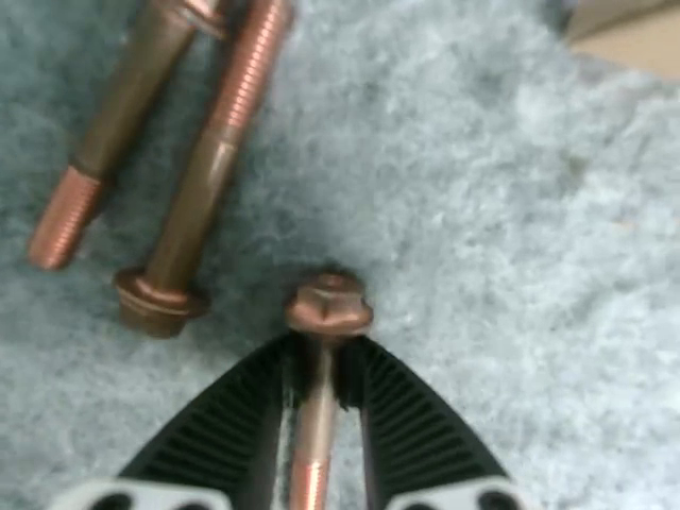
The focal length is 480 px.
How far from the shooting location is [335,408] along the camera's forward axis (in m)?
0.11

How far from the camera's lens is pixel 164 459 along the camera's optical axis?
0.08m

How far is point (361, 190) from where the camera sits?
0.10 meters

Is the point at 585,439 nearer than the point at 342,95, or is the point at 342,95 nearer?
the point at 342,95

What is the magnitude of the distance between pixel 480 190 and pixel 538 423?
62 mm

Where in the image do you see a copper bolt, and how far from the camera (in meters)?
(327, 304), 0.102 meters

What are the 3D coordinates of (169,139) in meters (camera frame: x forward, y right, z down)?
(0.101, -0.038, -0.024)

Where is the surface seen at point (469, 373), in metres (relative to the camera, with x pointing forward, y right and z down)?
(0.117, 0.029, 0.029)

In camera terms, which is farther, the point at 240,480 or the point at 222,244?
the point at 222,244

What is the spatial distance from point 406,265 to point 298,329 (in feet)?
0.09

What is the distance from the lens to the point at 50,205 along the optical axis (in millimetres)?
101

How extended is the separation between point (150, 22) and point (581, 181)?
90 mm

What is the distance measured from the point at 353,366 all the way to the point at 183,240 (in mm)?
45

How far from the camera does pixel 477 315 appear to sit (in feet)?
0.37

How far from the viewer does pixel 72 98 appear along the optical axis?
10.0cm

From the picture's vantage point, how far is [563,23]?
0.305ft

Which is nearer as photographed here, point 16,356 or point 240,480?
point 240,480

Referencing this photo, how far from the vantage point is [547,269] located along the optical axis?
0.11 meters
